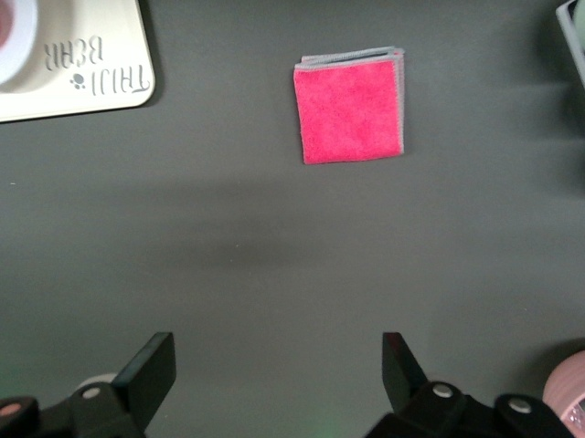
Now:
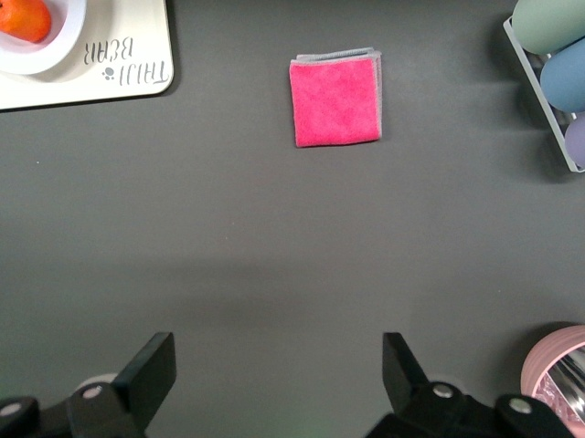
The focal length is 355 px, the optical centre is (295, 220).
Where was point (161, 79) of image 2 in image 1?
[141, 87]
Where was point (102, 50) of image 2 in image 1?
[66, 53]
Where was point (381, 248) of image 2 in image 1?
[400, 269]
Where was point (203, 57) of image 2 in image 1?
[188, 59]
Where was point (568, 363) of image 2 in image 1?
out of view
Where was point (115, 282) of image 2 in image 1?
[116, 306]
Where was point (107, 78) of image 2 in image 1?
[77, 86]
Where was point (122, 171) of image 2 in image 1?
[108, 192]
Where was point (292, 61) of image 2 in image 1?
[296, 66]
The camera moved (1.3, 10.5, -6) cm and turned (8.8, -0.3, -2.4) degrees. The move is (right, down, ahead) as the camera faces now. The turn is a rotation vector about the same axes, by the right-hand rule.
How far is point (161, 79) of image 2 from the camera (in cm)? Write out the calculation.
Same point in image 1: (141, 87)
Lens distortion: small
Without the rotation = (141, 87) rotated by (-8.8, 0.3, 2.4) degrees = (154, 141)
Shift in y = 141 − 79 = 62 px
Pixels from centre = 141 − 220 = -79 px
Depth = (focal length × move down − pixels from centre × move ahead) / shift = (355 × 10.5 − (-79) × (-6)) / 62 = (3727.5 − 474) / 62 = 3253.5 / 62 = 52.5 cm
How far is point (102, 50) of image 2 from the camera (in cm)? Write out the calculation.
Same point in image 1: (66, 53)
Lens distortion: small
Without the rotation = (66, 53) rotated by (-8.8, 0.3, 2.4) degrees = (88, 107)
Shift in y = 107 − 50 = 57 px
Pixels from centre = 107 − 220 = -113 px
Depth = (focal length × move down − pixels from centre × move ahead) / shift = (355 × 10.5 − (-113) × (-6)) / 57 = (3727.5 − 678) / 57 = 3049.5 / 57 = 53.5 cm
